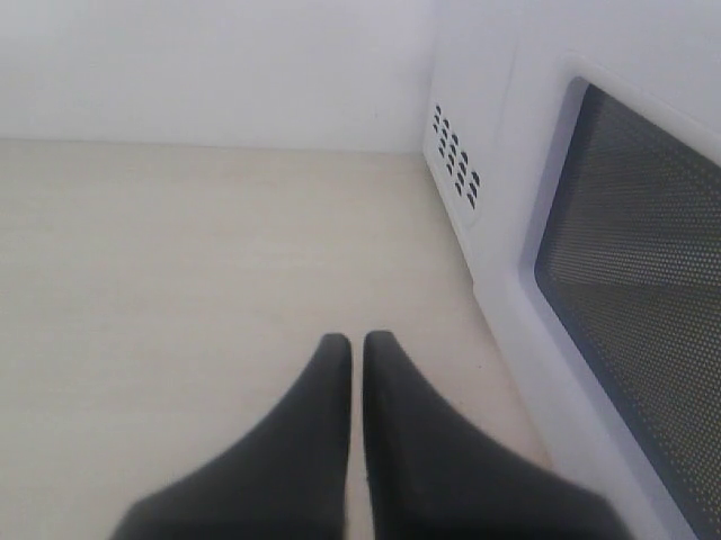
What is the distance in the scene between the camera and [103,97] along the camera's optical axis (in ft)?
1.909

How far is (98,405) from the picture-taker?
30.8cm

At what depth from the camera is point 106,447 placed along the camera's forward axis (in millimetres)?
287

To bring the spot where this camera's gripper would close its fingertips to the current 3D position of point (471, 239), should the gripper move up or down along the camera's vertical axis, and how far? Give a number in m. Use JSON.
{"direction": "up", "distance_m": 0.036}

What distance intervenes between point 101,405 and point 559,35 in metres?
0.319

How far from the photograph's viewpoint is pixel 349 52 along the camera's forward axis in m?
0.570

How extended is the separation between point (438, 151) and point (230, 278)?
0.240 metres

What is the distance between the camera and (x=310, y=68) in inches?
22.70

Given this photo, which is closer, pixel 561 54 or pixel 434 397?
pixel 434 397

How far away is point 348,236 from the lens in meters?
0.486

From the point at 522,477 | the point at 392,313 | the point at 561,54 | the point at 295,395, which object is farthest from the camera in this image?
the point at 392,313

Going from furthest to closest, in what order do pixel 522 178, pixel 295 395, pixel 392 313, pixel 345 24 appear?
pixel 345 24
pixel 392 313
pixel 522 178
pixel 295 395

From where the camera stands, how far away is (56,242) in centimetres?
44.1

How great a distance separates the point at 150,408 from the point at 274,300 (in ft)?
0.385

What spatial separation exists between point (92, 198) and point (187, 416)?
0.924 feet

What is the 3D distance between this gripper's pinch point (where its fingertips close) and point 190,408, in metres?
0.223

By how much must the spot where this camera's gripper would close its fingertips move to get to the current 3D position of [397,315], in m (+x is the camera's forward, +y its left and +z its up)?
(0.278, -0.026, -0.019)

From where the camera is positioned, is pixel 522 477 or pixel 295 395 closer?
pixel 522 477

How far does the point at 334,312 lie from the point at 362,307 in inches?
0.84

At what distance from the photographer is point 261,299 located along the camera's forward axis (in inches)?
15.76

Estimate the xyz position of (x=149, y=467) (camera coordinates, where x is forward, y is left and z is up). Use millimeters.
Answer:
(279, 104, -111)

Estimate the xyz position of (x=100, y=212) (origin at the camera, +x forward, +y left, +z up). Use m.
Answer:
(0.485, 0.224, 0.029)

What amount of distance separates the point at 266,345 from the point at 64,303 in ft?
0.468

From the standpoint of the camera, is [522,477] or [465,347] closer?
[522,477]

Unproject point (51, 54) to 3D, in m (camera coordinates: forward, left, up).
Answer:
(0.554, 0.304, 0.189)

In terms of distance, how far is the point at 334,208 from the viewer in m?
0.528

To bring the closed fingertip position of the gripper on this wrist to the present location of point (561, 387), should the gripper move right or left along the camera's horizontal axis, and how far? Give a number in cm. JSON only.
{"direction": "right", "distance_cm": 10.6}
